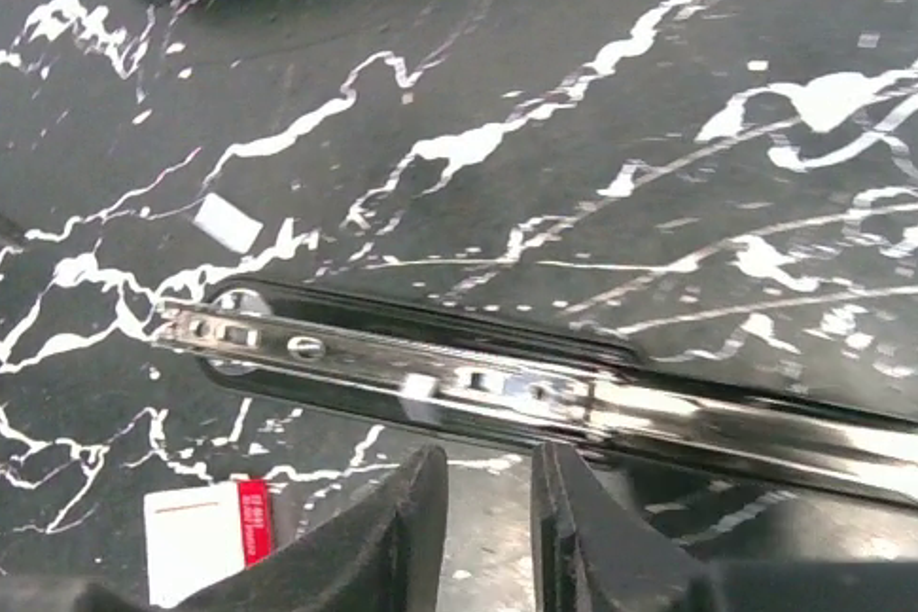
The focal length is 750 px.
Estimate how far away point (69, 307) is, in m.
0.28
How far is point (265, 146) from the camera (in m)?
0.26
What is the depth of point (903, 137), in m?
0.20
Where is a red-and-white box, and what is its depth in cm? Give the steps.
Pixel: (211, 531)
Endpoints: (147, 552), (270, 534)
Size in the image = √((270 − 147)² + (552 − 534)²) = 124 px
Actual size ≈ 4.0 cm
Distance = focal length × actual size / size in the image = 750 × 4.0 / 124 = 24.2 cm
